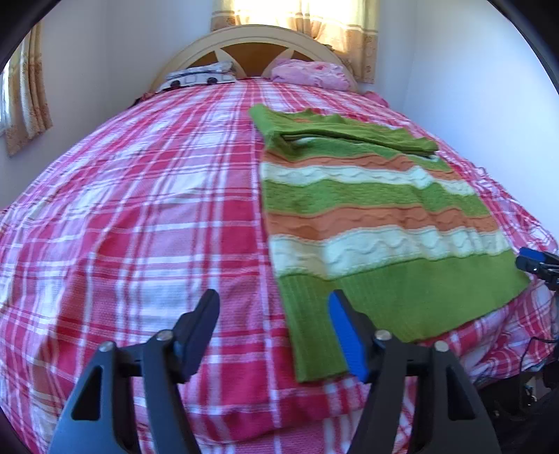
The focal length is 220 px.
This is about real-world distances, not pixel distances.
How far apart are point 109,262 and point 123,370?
129 millimetres

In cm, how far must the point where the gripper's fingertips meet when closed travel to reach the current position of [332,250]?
6.8

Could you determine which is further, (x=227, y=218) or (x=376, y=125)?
(x=376, y=125)

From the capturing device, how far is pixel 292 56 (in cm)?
127.9

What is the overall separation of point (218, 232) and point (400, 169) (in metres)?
0.268

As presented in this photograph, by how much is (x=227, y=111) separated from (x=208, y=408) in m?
0.594

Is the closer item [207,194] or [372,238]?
[372,238]

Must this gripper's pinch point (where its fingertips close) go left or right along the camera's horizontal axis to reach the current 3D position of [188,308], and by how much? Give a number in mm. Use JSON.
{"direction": "left", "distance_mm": 59}

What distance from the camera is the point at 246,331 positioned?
0.130 m

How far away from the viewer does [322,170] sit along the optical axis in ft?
0.811

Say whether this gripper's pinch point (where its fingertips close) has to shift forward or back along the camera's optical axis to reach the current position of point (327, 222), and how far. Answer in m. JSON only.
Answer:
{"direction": "forward", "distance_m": 0.059}

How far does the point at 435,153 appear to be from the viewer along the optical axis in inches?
13.47

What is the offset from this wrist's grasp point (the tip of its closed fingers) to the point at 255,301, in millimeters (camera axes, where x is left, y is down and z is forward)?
(12, 10, 12)

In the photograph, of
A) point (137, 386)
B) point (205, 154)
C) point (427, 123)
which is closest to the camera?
point (137, 386)

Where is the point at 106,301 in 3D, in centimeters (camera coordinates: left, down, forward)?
(13.4, 5.2, 12.7)

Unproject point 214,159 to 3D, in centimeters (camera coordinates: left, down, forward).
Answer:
(8.2, -10.9, 27.8)

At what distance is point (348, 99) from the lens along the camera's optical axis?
0.877 m

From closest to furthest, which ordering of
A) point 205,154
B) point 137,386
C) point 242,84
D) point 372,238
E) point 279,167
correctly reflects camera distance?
point 137,386 < point 372,238 < point 279,167 < point 205,154 < point 242,84

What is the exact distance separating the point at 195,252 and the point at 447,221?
0.909 feet

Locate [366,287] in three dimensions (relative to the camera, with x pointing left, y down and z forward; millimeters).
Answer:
(-71, 38, 146)

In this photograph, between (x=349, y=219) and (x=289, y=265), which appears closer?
(x=289, y=265)

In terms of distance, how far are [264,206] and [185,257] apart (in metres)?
0.087

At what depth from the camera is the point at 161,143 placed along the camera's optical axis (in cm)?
33.7

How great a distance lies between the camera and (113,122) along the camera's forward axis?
551 mm

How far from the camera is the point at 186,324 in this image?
7.7 centimetres

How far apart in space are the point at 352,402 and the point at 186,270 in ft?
0.497

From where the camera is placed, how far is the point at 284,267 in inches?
6.16
